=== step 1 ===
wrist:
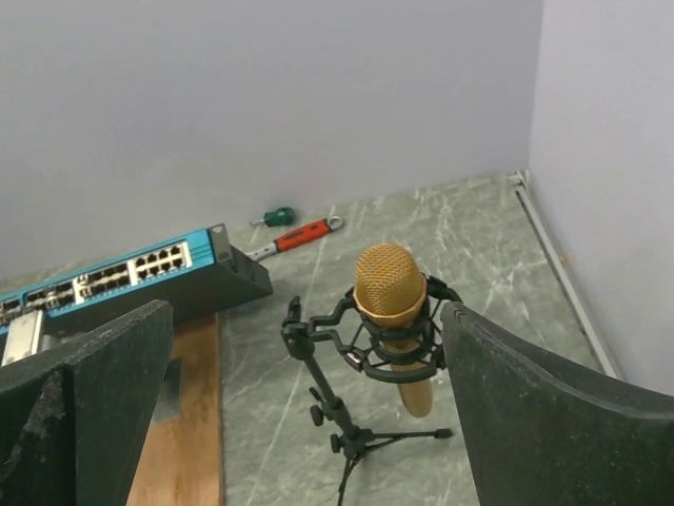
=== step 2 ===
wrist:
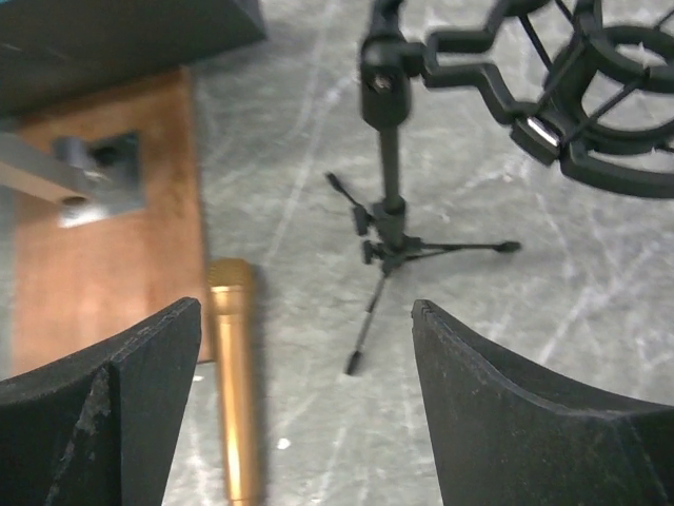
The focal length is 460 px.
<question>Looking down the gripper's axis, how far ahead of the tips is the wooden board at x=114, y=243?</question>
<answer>24.0cm</answer>
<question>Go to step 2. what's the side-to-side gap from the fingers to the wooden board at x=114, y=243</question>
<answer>21.8cm left</answer>
